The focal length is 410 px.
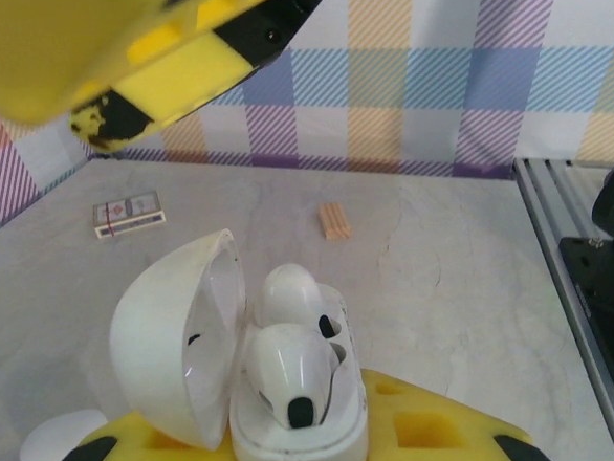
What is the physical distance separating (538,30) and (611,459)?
20.12 inches

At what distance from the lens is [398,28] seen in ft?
1.926

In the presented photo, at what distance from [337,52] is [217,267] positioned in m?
0.618

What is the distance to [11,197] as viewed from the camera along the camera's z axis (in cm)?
61.6

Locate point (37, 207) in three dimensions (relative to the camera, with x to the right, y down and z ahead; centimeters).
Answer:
(-40.6, -3.4, 60.9)

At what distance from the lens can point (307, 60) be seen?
63.9cm

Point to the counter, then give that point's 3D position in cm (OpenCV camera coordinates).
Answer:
(443,258), at (15.5, 3.2, 46.8)

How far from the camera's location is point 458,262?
1.515 ft

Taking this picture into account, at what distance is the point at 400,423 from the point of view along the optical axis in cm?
6.6

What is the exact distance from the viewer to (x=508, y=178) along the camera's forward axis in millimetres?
672

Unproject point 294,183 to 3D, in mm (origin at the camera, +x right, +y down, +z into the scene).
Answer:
(-18, -70, 623)

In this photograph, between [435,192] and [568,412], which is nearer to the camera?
[568,412]

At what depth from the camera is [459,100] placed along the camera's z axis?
62.4 centimetres

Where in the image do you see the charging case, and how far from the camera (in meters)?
[299, 438], 0.051 meters

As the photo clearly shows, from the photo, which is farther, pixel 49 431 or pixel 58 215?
pixel 58 215

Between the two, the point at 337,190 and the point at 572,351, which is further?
the point at 337,190

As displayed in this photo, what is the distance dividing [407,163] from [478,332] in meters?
0.381

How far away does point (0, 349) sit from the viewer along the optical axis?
1.286 feet

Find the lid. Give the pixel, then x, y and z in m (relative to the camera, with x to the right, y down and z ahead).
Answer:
(176, 336), at (-0.016, 0.013, 0.051)

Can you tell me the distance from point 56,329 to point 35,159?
375 millimetres
